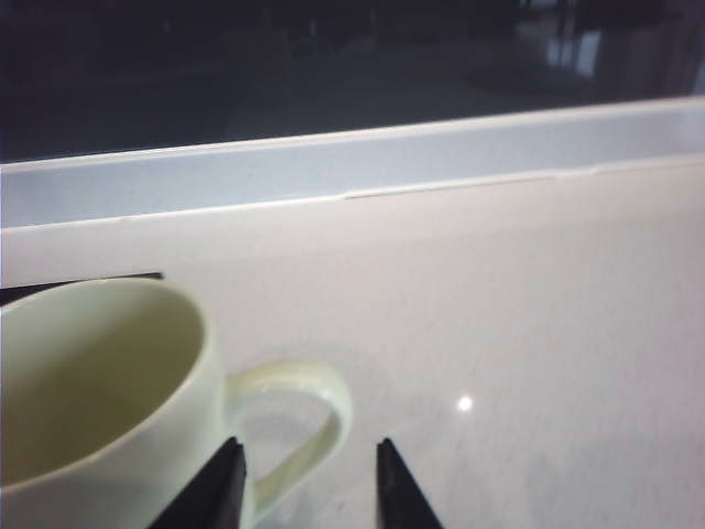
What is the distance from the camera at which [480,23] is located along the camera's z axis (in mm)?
409

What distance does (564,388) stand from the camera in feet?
0.789

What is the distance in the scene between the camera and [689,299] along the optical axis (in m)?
0.292

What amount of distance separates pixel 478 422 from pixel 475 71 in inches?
12.28

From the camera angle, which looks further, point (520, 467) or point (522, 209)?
point (522, 209)

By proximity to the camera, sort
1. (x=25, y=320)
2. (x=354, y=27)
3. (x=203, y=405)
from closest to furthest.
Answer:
(x=203, y=405), (x=25, y=320), (x=354, y=27)

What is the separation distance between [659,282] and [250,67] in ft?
1.104

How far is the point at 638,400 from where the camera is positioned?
23.1 cm

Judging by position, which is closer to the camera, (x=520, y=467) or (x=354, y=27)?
(x=520, y=467)

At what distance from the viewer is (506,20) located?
1.342 feet

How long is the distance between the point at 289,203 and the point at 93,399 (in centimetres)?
28.2

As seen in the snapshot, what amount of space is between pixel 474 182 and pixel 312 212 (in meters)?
0.148

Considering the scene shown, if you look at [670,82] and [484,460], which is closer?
[484,460]

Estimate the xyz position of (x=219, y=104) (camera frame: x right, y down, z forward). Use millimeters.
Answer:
(-116, -133, 421)

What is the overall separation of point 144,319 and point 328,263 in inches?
7.41

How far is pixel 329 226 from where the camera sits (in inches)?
15.96

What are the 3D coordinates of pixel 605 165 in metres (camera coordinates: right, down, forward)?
(0.223, -0.088, 0.455)

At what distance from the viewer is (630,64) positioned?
43.6cm

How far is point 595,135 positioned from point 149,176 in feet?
1.267

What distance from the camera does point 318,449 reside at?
0.167m

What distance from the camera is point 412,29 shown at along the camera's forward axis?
0.406 m

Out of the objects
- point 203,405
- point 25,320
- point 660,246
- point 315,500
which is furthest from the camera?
point 660,246

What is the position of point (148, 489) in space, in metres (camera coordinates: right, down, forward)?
(-0.053, 0.057, 0.127)
